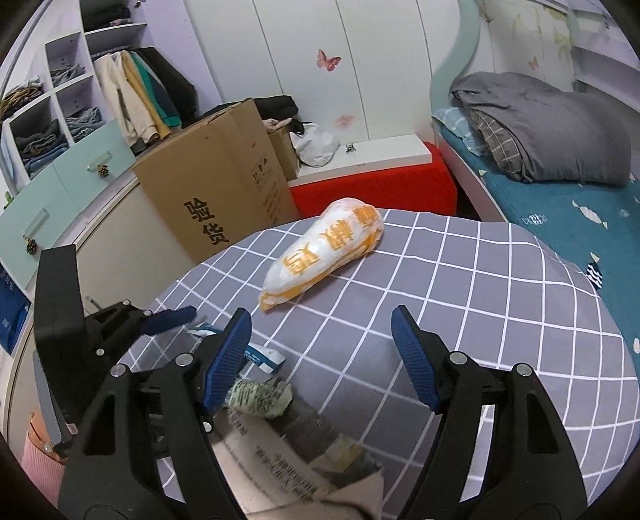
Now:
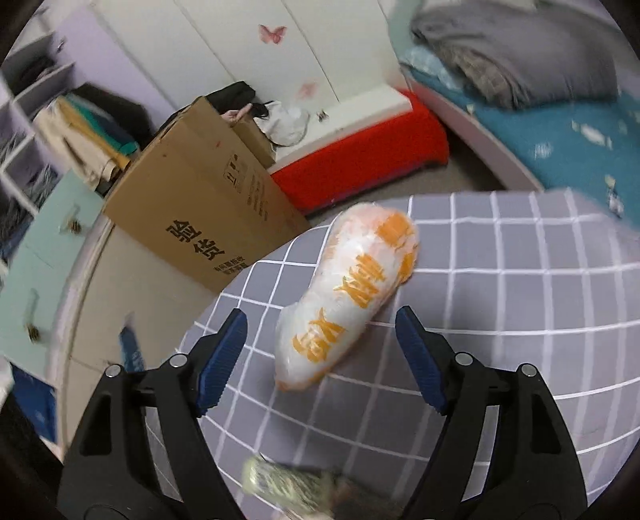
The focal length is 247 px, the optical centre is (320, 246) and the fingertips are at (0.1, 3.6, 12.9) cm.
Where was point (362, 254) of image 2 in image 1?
[341, 219]
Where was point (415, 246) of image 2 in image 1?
[378, 230]
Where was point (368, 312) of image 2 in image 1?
[336, 254]
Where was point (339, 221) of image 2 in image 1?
[332, 203]
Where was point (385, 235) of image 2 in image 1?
[358, 214]
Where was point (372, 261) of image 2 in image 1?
[346, 225]
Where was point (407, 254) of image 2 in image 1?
[371, 233]
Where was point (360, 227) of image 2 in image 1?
[344, 206]
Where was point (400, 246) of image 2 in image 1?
[367, 225]
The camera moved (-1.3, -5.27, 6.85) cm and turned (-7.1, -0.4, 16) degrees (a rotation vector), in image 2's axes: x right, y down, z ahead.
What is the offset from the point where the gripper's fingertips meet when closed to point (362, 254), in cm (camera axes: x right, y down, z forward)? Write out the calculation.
Same point in image 1: (341, 219)
Lens distortion: small
With the camera's turn undone = (341, 219) rotated by (7.1, 0.4, -16) degrees = (330, 183)
Shift in y = 183 - 254 = -71 px
Pixels from centre = 183 - 246 = -63 px
Depth = (focal length * move down - pixels from centre * move ahead) / shift = (247 * (-5.27) - (-63) * 6.85) / (-71) = (-1301.69 - (-431.55)) / (-71) = -870.14 / (-71) = 12.3 cm
Right of the camera = (x - centre x) * depth / focal length = (362 - 320) * 12.3 / 247 = 2.1 cm
Down from the camera = (y - centre y) * depth / focal length = (254 - 246) * 12.3 / 247 = 0.4 cm
Offset = (right, down, depth) - fingertips = (2.1, 0.4, 12.3) - (0.1, 3.6, 12.9) = (2.0, -3.2, -0.6) cm
Between the fingers? no
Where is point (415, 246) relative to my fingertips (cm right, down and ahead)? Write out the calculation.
Same point in image 1: (378, 230)
Lens distortion: small
With the camera's turn undone = (378, 230) rotated by (7.1, 0.4, -16) degrees = (370, 183)
Shift in y = 183 - 246 = -63 px
Pixels from centre = 183 - 246 = -63 px
Depth = (focal length * move down - pixels from centre * move ahead) / shift = (247 * (-5.27) - (-63) * 6.85) / (-63) = (-1301.69 - (-431.55)) / (-63) = -870.14 / (-63) = 13.8 cm
Right of the camera ~ 5.6 cm
Down from the camera ~ 0.0 cm
Offset = (right, down, depth) - fingertips = (5.6, 0.0, 13.8) - (0.1, 3.6, 12.9) = (5.5, -3.6, 0.9) cm
Between the fingers? no
